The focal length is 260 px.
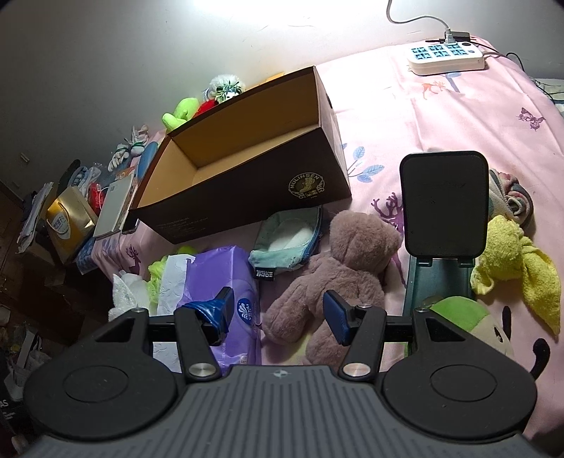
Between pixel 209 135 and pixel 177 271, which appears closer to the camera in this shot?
pixel 177 271

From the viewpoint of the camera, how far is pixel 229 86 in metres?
0.64

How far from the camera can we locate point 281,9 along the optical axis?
1.616ft

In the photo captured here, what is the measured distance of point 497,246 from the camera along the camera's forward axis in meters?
0.17

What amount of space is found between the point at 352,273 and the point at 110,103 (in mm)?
1036

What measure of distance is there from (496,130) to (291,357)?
405 millimetres

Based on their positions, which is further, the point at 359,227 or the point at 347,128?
the point at 347,128

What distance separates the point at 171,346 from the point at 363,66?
25.68 inches

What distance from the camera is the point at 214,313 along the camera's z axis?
98 millimetres

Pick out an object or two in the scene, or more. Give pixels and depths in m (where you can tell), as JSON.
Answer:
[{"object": "yellow towel", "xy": [514, 264]}, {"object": "pale blue pouch", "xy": [288, 239], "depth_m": 0.300}, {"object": "tissue pack", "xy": [218, 278], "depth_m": 0.270}, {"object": "box", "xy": [247, 190], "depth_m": 0.316}, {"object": "power strip", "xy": [446, 59], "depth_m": 0.356}, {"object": "dark phone stand", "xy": [443, 208], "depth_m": 0.169}]

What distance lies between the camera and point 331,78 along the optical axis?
0.54 metres

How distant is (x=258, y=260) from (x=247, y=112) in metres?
0.30

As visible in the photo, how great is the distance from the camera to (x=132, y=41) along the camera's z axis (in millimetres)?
561

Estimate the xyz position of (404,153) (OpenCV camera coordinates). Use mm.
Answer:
(170, -104, 324)

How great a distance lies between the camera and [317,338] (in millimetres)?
212

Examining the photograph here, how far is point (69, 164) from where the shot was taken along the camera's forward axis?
1067 mm

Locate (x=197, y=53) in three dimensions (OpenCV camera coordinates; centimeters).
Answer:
(-24.3, -51.4, 61.6)

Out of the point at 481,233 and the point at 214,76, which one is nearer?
the point at 481,233
